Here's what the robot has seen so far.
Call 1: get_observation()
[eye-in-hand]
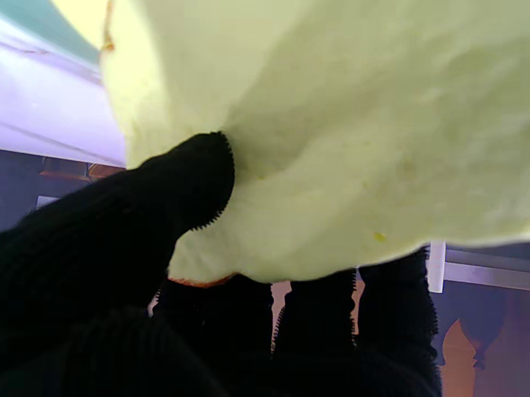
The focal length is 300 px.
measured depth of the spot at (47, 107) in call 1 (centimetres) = 23
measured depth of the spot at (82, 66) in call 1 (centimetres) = 16
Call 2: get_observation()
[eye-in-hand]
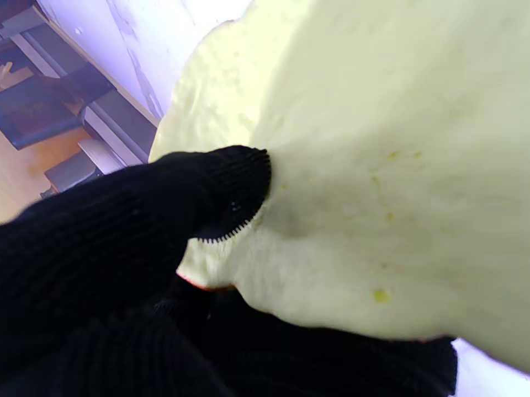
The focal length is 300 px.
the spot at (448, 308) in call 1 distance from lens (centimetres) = 47
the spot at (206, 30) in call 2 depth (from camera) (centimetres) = 32
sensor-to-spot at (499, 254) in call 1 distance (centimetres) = 48
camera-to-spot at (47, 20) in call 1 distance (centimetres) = 12
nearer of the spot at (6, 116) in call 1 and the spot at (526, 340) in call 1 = spot at (6, 116) in call 1
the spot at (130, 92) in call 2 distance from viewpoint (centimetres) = 66
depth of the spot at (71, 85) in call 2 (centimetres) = 70
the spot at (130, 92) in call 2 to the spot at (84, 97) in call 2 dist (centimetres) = 13
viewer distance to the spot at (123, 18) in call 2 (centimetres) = 45
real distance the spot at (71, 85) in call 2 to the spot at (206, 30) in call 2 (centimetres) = 57
